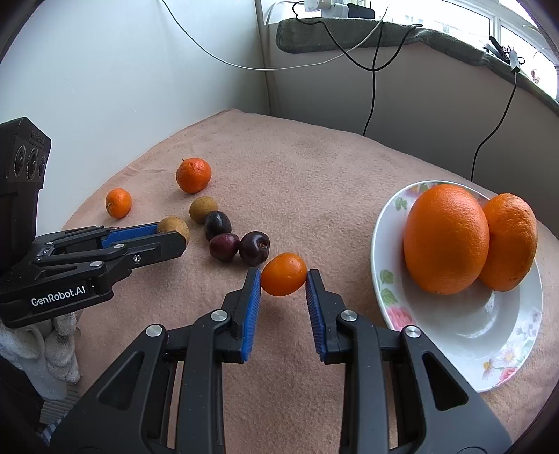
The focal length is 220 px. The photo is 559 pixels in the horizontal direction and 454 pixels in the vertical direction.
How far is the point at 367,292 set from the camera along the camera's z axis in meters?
0.136

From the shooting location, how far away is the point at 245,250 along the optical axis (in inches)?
6.06

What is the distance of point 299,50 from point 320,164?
31.9 cm

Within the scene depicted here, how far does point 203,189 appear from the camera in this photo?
233mm

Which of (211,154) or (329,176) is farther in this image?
(211,154)

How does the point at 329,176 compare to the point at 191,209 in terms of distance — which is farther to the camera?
the point at 329,176

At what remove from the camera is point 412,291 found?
0.118 m

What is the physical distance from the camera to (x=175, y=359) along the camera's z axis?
6.3cm

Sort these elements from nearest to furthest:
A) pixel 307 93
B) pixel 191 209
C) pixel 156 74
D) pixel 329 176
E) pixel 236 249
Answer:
pixel 236 249 → pixel 191 209 → pixel 329 176 → pixel 156 74 → pixel 307 93

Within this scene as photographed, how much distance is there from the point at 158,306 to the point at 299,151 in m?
0.232

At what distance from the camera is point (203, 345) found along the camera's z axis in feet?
0.202

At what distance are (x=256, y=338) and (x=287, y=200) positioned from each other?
128 millimetres

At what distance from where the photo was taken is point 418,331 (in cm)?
6.3

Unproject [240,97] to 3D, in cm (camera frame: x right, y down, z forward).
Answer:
(-9.2, -28.1, 42.9)

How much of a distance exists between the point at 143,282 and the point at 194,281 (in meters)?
0.054

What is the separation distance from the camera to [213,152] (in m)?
0.288

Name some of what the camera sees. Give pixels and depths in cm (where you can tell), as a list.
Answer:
- flowered plate [454,324]
- small orange fruit [284,274]: 11.7 cm

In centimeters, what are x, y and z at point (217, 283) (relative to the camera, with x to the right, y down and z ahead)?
(-4.7, 4.7, 15.1)
